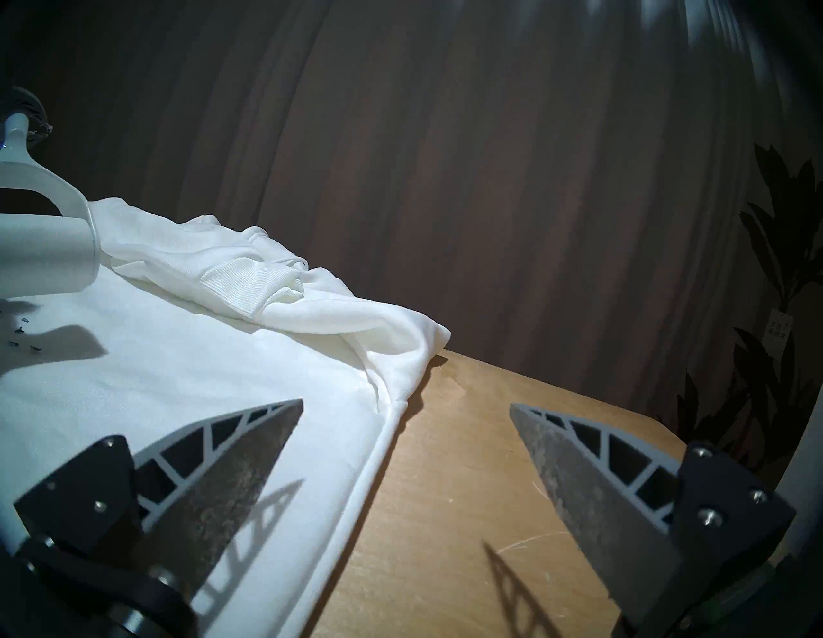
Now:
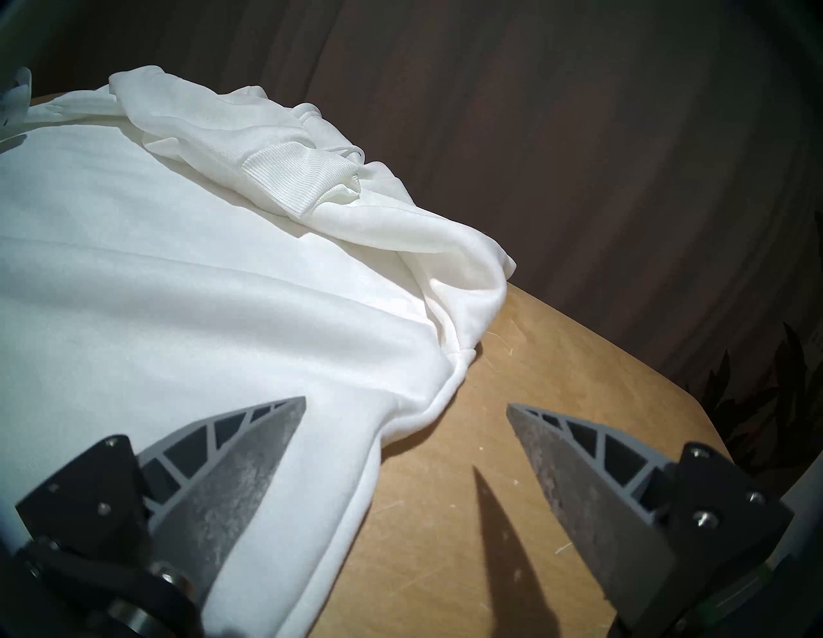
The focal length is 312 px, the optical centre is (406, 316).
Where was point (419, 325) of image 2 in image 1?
[360, 390]
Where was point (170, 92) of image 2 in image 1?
[135, 223]
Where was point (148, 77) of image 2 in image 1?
[113, 210]
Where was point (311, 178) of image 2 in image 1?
[260, 285]
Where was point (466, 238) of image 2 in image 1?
[391, 313]
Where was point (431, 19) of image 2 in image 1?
[357, 142]
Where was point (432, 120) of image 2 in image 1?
[370, 228]
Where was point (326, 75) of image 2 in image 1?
[272, 199]
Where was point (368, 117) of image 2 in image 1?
[314, 232]
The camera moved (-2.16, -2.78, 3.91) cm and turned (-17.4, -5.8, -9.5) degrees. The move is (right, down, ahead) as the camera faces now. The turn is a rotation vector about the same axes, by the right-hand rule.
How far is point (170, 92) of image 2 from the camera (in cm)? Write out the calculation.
Same point in image 1: (135, 223)
Lens distortion: too large to triangulate
Depth ≈ 26.6 cm
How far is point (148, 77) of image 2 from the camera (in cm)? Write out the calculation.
Same point in image 1: (113, 210)
Lens distortion: too large to triangulate
Depth ≈ 27.3 cm
